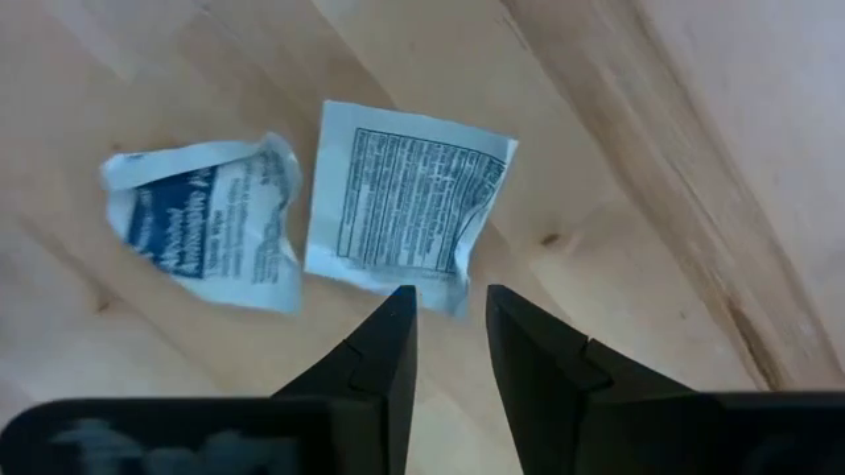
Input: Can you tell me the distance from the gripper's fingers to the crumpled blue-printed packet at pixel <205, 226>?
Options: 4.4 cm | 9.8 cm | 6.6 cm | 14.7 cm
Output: 6.6 cm
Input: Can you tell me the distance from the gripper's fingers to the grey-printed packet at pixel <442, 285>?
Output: 1.0 cm
